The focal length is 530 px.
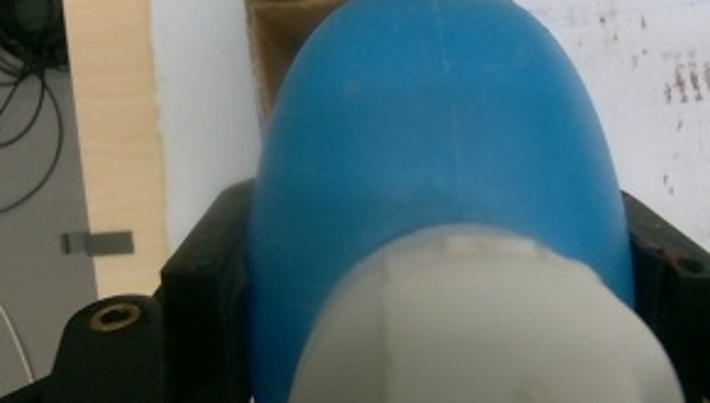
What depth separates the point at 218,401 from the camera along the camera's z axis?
0.256 feet

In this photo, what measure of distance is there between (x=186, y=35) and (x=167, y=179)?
4.74 inches

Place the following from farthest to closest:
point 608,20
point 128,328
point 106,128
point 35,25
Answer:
point 35,25 → point 106,128 → point 608,20 → point 128,328

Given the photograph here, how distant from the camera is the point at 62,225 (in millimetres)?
1068

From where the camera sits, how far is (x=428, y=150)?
0.239ft

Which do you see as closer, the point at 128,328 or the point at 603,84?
the point at 128,328

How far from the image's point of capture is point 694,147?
1.346 ft

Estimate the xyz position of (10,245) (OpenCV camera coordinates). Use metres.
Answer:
(-0.693, 0.088, 1.078)

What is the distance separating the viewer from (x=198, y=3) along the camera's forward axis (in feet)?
1.391

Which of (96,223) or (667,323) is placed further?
(96,223)

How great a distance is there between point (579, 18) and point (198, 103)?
1.029 feet

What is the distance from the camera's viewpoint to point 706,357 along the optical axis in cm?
7.5

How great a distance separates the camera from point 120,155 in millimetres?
458

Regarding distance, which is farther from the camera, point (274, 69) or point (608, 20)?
point (608, 20)

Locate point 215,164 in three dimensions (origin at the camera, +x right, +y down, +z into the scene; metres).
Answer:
(-0.114, -0.030, 0.437)

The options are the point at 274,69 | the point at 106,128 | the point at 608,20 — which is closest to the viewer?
the point at 274,69

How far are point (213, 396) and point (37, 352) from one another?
1.231 meters

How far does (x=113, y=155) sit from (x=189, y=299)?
0.430 m

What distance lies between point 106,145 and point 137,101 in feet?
0.157

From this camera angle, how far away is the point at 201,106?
432 millimetres

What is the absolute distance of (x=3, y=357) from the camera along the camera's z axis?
1.106m

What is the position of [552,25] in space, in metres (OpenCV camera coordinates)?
(0.158, -0.140, 0.411)

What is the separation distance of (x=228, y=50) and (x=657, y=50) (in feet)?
1.124
